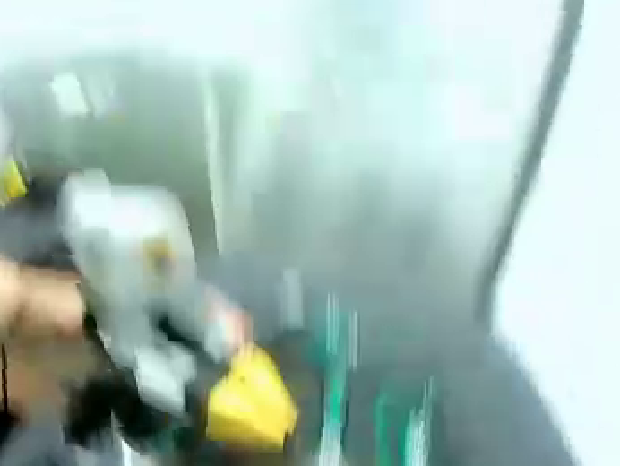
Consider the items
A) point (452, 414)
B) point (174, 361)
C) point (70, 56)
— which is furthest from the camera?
point (70, 56)

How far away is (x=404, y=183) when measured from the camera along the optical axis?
3.131 feet

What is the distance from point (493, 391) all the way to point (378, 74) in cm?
75.7

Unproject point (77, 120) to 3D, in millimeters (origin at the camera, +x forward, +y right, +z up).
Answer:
(1009, -727, 391)

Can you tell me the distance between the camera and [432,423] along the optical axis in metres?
0.370

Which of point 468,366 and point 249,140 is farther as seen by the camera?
point 249,140

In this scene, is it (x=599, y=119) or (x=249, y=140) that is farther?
(x=249, y=140)

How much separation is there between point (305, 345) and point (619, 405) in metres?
0.467

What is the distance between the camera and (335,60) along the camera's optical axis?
2.912 feet

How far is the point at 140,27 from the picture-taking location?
2.975 ft

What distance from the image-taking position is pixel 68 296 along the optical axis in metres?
0.300

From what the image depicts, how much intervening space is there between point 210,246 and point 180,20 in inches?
26.28

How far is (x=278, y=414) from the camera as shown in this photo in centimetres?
20.9

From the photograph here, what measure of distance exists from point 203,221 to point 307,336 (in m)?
0.665

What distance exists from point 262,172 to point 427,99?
46.3 cm

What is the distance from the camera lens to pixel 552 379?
0.557 metres

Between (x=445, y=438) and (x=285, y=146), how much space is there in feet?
2.601

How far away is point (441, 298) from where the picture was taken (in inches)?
34.26

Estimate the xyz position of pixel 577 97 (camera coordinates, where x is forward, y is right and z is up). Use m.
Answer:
(0.701, 0.614, 0.362)

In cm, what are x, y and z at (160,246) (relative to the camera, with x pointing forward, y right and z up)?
(22.3, -9.3, -0.5)

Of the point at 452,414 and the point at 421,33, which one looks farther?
the point at 421,33

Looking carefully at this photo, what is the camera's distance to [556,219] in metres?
0.717

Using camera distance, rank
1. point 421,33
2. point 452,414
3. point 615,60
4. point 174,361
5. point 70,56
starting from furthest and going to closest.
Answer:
point 70,56 → point 421,33 → point 615,60 → point 452,414 → point 174,361
